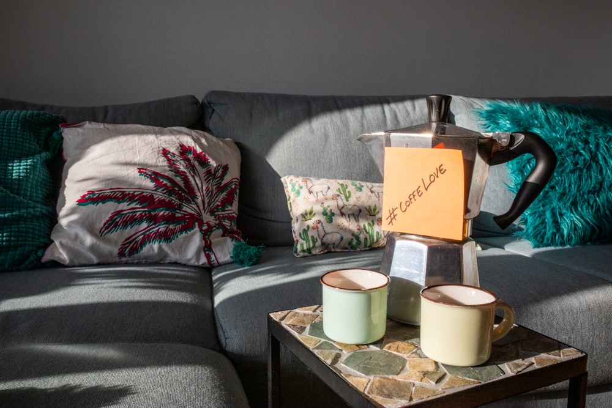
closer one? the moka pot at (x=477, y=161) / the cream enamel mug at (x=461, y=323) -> The cream enamel mug.
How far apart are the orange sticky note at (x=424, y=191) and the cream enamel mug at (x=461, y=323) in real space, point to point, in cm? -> 13.9 cm.
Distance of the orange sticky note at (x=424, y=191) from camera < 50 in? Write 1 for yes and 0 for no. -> 1
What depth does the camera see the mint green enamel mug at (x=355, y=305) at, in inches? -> 24.5 in.
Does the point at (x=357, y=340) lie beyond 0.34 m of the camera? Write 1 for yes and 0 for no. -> 1
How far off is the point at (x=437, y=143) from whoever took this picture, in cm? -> 67.2 cm.
